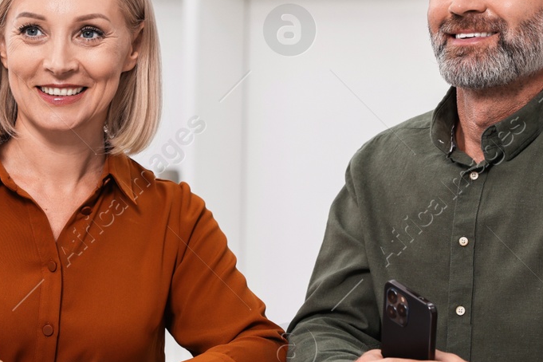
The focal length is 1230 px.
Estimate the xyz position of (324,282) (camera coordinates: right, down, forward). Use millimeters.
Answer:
(87, 167, 2040)

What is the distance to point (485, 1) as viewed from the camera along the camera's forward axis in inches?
82.9

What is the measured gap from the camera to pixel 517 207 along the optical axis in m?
2.01

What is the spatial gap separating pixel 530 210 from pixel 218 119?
2.22 meters

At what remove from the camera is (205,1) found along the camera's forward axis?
404 cm

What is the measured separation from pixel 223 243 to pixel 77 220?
0.83 ft

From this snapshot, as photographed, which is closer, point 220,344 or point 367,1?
point 220,344

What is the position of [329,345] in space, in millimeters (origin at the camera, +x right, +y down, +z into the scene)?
(87, 249, 1878)

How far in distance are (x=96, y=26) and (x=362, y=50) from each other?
2.11m

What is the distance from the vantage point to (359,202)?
2.14 metres

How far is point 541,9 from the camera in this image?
2.11 meters

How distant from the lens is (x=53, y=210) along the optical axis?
200 cm

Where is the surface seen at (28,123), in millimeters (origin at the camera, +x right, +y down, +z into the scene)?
(-407, -96, 2032)

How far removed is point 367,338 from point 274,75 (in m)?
2.27

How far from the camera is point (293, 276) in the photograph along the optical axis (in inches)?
164

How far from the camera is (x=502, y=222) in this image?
2.01m

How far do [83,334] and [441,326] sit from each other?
587mm

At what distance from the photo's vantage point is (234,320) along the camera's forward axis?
6.58 feet

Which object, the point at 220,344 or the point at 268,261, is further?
the point at 268,261

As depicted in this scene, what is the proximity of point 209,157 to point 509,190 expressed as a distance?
2.16m
